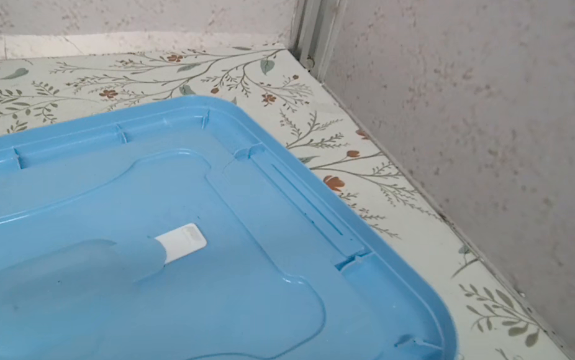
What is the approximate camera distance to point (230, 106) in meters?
0.335

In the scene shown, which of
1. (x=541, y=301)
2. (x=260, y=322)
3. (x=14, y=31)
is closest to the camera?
(x=260, y=322)

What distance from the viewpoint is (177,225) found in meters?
0.242

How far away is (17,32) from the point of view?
39.0 cm

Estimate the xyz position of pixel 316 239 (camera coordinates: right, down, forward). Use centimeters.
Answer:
(1.5, 3.3, 26.0)

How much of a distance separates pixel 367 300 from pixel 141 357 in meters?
0.123

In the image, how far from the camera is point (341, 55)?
19.49 inches

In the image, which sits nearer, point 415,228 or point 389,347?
point 389,347

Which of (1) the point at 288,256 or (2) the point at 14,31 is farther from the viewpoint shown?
(2) the point at 14,31

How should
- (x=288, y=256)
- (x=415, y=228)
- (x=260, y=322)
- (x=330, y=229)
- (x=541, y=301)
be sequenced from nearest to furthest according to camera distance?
(x=260, y=322), (x=288, y=256), (x=330, y=229), (x=415, y=228), (x=541, y=301)

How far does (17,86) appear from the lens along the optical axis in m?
0.325

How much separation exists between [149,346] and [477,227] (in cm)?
27.7

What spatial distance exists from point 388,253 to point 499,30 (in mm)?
185

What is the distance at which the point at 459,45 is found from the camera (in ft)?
1.210

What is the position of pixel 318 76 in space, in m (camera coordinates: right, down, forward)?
(0.031, -0.115, 0.529)

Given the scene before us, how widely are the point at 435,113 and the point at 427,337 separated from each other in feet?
0.700

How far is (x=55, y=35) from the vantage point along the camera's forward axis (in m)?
0.409

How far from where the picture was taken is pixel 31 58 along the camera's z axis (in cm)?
39.9

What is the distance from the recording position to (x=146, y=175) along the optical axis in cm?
26.9

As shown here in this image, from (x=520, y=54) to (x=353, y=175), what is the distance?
0.422 ft

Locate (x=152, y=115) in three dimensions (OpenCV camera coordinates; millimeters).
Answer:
(-105, -47, 312)

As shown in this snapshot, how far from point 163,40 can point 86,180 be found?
25.7cm

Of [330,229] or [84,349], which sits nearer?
[84,349]
